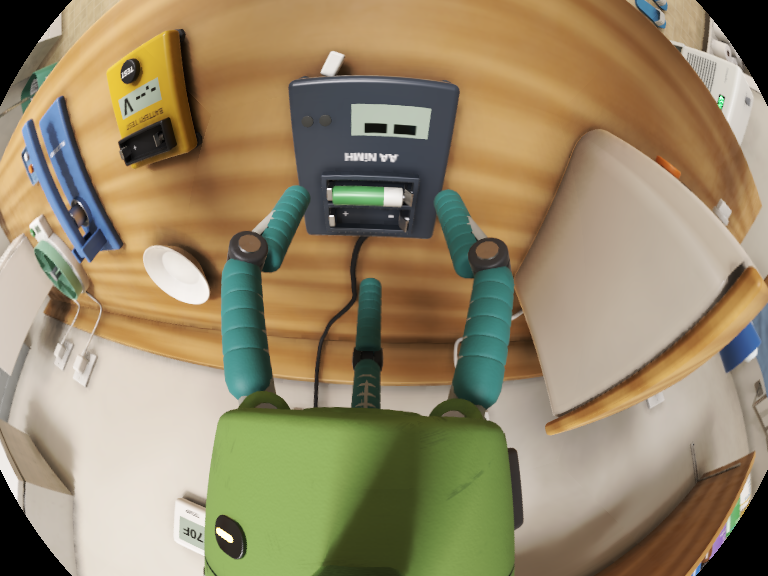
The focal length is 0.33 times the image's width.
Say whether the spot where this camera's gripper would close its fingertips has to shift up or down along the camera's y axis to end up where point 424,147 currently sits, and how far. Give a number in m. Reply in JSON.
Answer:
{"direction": "up", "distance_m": 0.071}

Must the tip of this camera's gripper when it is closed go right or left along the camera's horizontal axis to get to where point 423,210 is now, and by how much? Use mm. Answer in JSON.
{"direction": "right", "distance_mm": 38}

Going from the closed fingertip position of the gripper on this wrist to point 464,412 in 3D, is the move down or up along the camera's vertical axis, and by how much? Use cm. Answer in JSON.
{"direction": "down", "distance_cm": 5.3}

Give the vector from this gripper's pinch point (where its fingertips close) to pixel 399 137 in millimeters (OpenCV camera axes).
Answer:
(17, -75, 21)

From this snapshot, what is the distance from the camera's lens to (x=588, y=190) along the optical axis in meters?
0.15

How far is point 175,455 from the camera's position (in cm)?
24.3

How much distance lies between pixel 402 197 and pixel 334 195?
0.05 m

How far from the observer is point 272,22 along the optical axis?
9.3cm

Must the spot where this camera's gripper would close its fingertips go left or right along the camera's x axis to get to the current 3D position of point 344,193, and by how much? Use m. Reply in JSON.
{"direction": "left", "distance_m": 0.021}

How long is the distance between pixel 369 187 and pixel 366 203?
0.01m

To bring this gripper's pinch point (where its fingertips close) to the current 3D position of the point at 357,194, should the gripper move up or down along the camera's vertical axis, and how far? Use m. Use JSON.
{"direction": "up", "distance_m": 0.040}

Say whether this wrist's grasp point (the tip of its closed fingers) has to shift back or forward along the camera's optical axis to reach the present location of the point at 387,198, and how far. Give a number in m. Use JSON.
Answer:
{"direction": "forward", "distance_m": 0.042}

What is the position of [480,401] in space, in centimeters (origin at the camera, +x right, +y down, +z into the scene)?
(2.4, 2.8, 5.6)

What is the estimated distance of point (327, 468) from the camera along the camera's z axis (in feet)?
0.10

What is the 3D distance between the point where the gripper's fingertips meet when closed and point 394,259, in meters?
0.14

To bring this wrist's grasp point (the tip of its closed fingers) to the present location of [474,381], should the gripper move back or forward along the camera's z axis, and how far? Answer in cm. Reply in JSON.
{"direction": "back", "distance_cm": 7.0}

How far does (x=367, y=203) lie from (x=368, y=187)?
0.45 inches

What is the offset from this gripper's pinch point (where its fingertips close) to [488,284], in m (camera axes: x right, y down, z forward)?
(0.038, 0.023, -0.056)

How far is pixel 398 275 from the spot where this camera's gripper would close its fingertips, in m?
0.16

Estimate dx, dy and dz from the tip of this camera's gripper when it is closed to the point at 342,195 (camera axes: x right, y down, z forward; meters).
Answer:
(-0.022, -0.040, 0.040)
